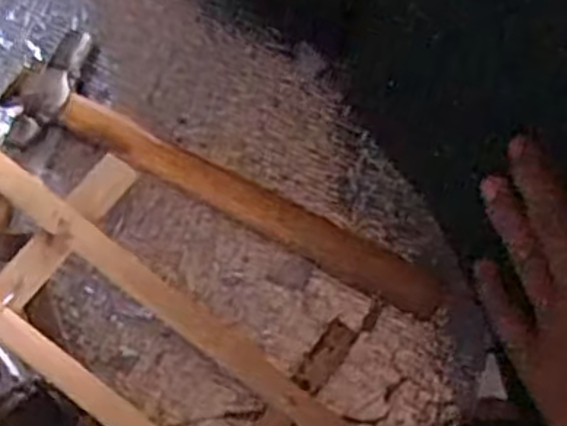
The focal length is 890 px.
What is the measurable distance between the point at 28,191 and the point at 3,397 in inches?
4.36

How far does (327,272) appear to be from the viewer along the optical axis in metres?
0.516

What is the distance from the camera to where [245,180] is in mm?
512

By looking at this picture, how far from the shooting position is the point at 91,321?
49.8 cm

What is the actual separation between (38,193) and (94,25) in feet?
0.439

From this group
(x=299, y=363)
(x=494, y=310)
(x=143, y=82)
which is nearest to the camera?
(x=494, y=310)

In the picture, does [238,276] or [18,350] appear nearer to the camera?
[18,350]

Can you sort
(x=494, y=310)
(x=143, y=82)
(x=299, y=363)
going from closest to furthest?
(x=494, y=310) → (x=299, y=363) → (x=143, y=82)

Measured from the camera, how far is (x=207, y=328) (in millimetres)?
478

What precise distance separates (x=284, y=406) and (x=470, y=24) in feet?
0.785

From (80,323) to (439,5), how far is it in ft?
0.895

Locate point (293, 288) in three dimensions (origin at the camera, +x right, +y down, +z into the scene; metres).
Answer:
(0.005, 0.043, 0.512)

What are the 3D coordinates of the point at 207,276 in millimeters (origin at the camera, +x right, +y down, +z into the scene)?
(-44, 37, 510)

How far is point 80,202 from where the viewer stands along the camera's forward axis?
491 mm

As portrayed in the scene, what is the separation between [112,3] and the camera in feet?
1.835

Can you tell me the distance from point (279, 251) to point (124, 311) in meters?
0.095

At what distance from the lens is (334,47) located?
1.853 feet

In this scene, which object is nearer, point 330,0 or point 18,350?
point 18,350

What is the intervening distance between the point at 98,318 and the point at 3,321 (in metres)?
0.061

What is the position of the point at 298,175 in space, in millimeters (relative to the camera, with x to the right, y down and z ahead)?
(8, -22, 536)

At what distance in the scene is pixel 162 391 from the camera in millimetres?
488

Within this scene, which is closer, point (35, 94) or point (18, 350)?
point (18, 350)

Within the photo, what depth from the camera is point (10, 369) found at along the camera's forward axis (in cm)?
46.2
